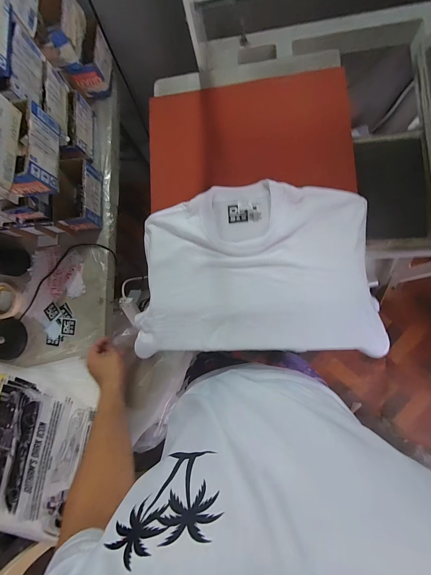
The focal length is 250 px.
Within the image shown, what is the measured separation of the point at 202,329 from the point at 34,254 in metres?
0.558

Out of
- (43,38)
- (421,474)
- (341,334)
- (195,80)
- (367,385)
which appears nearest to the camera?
(421,474)

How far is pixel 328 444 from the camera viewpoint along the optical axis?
0.767 ft

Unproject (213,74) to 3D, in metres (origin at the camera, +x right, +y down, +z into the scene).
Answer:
(-0.005, -0.476, 0.566)

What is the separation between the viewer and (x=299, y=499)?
0.185 metres

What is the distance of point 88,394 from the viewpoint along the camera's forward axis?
25.60 inches

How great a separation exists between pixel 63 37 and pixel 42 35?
0.148 metres

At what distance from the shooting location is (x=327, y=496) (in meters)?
0.185

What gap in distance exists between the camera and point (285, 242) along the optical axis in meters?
0.473

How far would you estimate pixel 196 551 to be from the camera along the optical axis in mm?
158

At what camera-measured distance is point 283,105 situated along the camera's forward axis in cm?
48.7

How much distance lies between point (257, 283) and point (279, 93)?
14.45 inches

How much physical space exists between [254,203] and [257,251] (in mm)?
92

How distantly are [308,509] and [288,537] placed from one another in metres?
0.026

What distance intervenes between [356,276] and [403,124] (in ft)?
2.885

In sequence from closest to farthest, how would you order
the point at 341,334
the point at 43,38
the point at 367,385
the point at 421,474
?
the point at 421,474, the point at 341,334, the point at 43,38, the point at 367,385

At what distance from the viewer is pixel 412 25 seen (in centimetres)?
62.0

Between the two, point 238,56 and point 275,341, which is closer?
point 275,341

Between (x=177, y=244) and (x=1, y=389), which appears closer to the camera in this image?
(x=177, y=244)

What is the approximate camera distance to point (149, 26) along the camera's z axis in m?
0.698

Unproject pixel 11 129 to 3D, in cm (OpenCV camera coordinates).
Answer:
(-35.7, -27.7, 44.4)

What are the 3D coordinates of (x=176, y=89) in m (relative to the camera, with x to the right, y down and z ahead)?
(-0.087, -0.444, 0.569)

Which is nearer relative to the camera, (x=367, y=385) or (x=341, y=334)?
(x=341, y=334)
